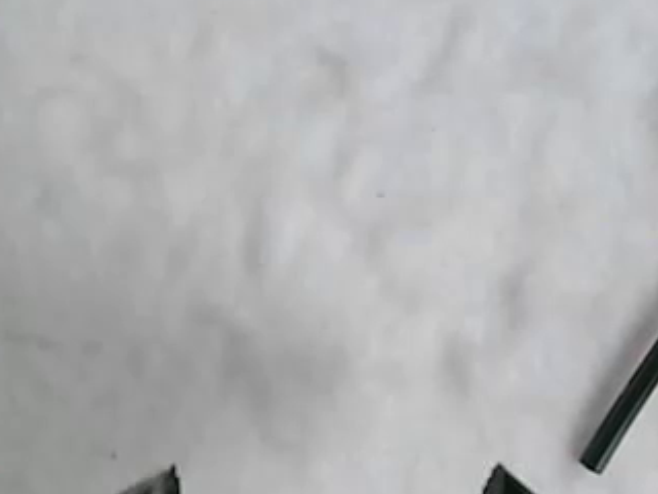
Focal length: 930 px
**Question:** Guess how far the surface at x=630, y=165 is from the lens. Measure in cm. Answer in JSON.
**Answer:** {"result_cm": 15.0}

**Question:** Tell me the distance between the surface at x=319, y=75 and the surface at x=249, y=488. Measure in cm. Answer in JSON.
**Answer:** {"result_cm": 6.5}

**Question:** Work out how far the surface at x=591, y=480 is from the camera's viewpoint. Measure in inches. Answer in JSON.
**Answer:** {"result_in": 5.7}

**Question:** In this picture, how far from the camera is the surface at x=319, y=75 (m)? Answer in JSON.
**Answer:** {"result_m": 0.149}

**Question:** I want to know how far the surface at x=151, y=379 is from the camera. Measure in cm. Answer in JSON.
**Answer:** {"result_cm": 14.2}

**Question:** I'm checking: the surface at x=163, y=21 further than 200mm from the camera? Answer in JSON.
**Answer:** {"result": false}

